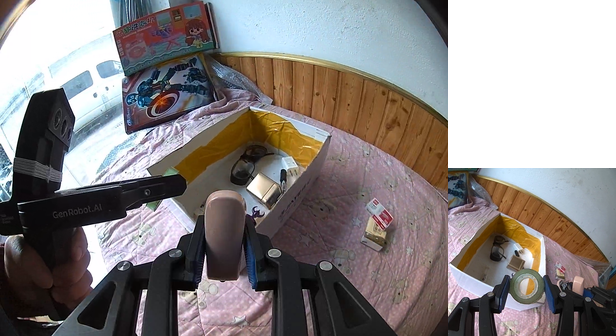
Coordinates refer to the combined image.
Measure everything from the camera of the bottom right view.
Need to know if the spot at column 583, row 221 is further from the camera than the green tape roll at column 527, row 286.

Yes

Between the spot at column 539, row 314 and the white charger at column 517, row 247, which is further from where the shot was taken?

The white charger at column 517, row 247

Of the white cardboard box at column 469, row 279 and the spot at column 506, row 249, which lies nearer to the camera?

The white cardboard box at column 469, row 279

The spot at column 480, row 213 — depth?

About 45.6 cm

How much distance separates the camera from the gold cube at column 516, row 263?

About 30.6 cm

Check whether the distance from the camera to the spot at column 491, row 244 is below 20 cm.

No

